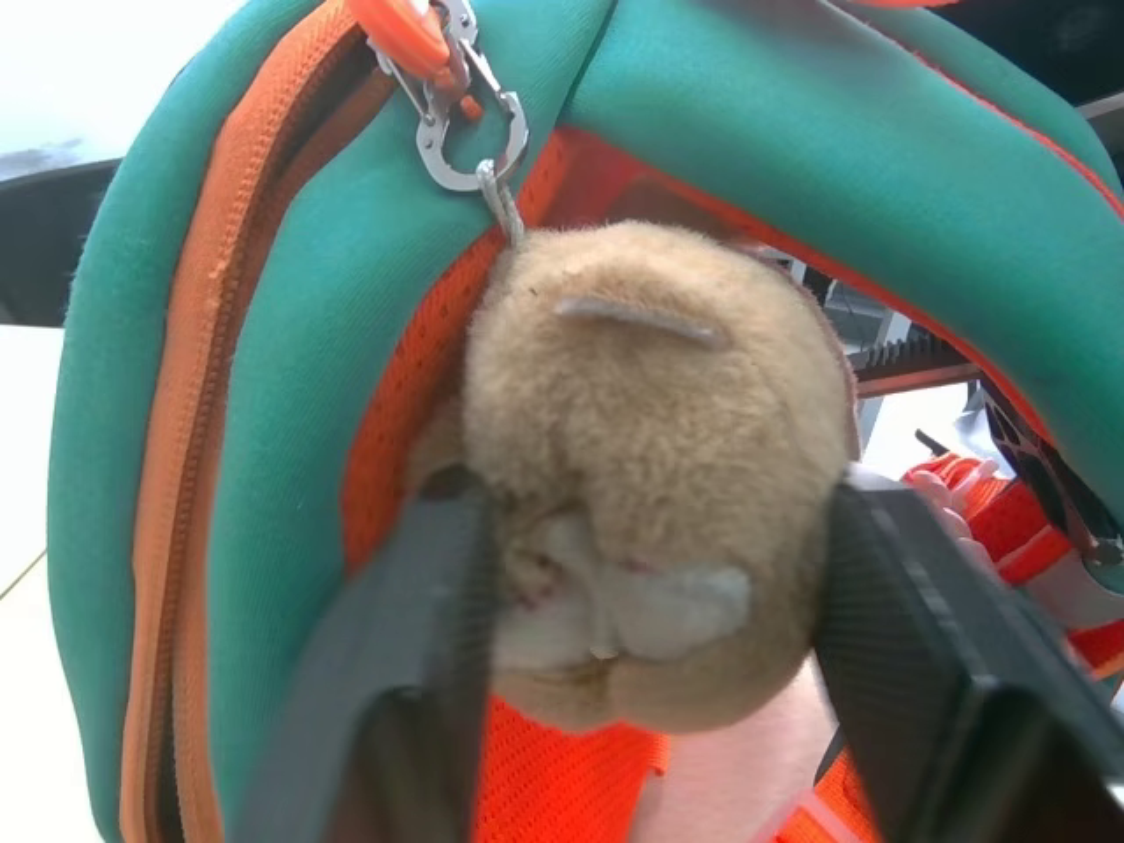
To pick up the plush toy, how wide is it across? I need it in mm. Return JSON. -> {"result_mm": 51}
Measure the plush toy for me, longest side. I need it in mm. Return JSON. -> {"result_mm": 71}
